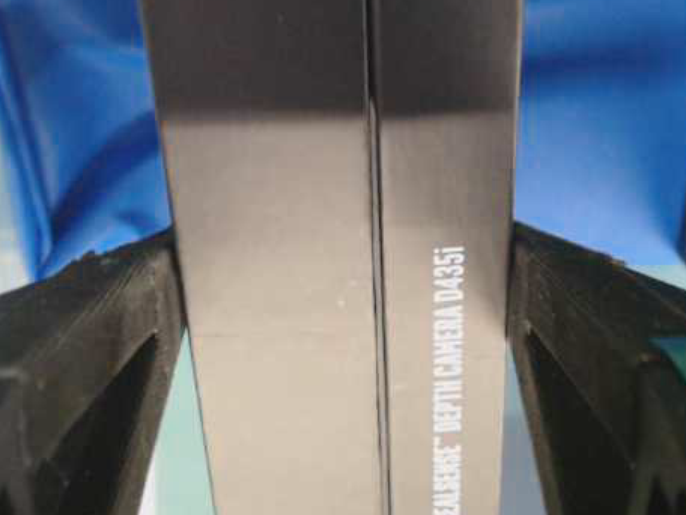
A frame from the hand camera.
Question: which is nearer, the spot at pixel (x=50, y=36) or the spot at pixel (x=656, y=142)
Answer: spot at pixel (x=50, y=36)

Question: How far away from the viewer does the spot at pixel (x=98, y=297) sit (metres)? A rough figure will do. Digits only.
Answer: 0.12

Question: Kindly provide the distance between the spot at pixel (x=597, y=39) and the spot at pixel (x=545, y=319). Measure in metres. A rough figure will do. Digits only.
Answer: 0.14

Question: So which is further, the spot at pixel (x=545, y=319) or the spot at pixel (x=597, y=39)?
Answer: spot at pixel (x=597, y=39)

